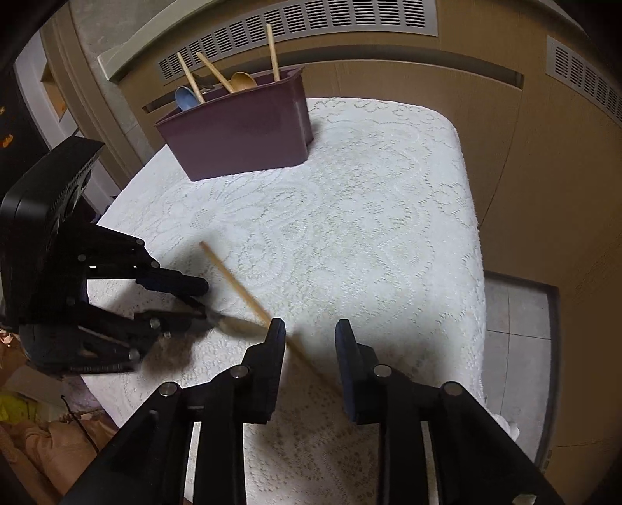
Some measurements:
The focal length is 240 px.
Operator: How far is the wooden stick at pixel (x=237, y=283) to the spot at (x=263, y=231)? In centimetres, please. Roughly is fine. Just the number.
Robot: 5
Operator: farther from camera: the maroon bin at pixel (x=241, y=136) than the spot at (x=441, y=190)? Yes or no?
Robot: yes
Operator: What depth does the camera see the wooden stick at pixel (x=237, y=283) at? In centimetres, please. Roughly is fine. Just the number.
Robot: 19
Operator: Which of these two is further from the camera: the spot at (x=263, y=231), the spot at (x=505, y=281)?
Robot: spot at (x=505, y=281)
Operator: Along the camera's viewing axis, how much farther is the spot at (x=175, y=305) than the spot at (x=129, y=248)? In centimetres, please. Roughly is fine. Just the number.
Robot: 4
